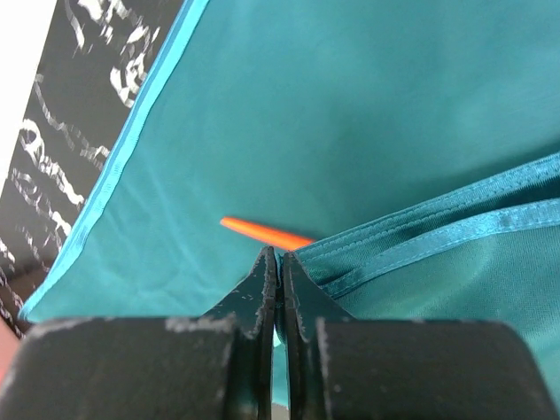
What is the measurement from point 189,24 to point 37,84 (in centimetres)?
15.7

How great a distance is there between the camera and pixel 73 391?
1.18 inches

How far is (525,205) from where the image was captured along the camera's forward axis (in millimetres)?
138

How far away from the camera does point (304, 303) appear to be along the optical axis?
0.293 ft

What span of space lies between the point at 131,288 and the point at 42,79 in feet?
0.57

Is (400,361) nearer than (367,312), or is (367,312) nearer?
(400,361)

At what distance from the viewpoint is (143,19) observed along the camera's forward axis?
0.699ft

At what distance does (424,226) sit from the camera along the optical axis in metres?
0.16

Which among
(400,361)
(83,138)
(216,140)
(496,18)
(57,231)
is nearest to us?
(400,361)

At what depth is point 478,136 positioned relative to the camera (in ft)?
0.47

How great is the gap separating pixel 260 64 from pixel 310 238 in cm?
9.6

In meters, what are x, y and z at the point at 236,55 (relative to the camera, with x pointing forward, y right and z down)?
(0.188, -0.024, -0.084)

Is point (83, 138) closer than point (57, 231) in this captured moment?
Yes

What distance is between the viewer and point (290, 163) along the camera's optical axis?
0.608 feet

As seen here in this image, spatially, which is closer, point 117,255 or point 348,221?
point 348,221

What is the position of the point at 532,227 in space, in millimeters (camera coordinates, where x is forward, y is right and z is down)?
(138, 102, 7)

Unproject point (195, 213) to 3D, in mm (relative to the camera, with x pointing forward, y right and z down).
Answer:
(222, -54, 3)

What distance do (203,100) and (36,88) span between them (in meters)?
0.17

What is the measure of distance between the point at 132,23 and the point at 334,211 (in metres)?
0.17

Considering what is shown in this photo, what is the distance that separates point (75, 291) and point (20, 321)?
130 millimetres

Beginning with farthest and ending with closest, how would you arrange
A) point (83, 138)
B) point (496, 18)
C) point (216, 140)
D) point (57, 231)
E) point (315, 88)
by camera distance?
point (57, 231)
point (83, 138)
point (216, 140)
point (315, 88)
point (496, 18)

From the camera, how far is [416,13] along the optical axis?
14.6 cm

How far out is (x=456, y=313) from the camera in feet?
0.51
